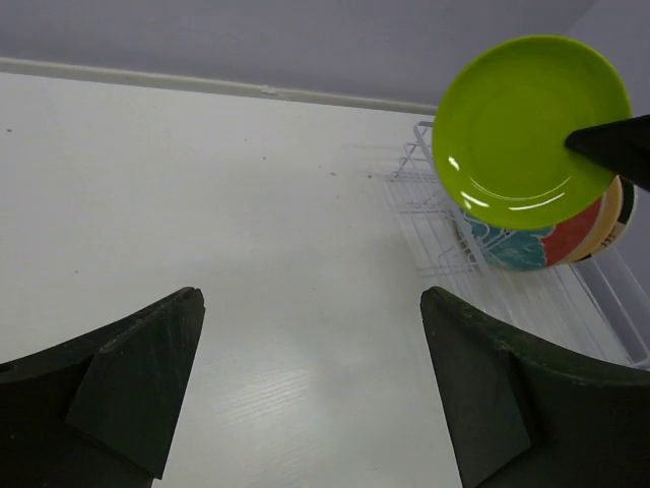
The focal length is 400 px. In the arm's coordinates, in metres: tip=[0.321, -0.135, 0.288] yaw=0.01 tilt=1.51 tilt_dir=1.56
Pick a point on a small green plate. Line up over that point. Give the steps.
Small green plate: pixel (509, 112)
Where the gripper would land: (201, 430)
Gap right in the picture: about 0.177 m
Gap up in the picture: about 0.217 m
Picture right, in the arm's axes = (cos(yaw), sin(yaw)) = (cos(0.01), sin(0.01)) = (1.000, 0.010)
Picture up, in the arm's axes = (-sin(yaw), cos(yaw)) = (-0.010, 1.000)
Move = gap right * picture right + gap up * picture up = 0.177 * (1.000, 0.010) + 0.217 * (-0.010, 1.000) = (0.175, 0.219) m
New position = tip + move = (0.321, -0.135) + (0.175, 0.219) = (0.496, 0.084) m
Distance to move = sqrt(0.175^2 + 0.219^2) = 0.280 m
Already lined up (within 0.02 m)? 0.280 >= 0.02, so no
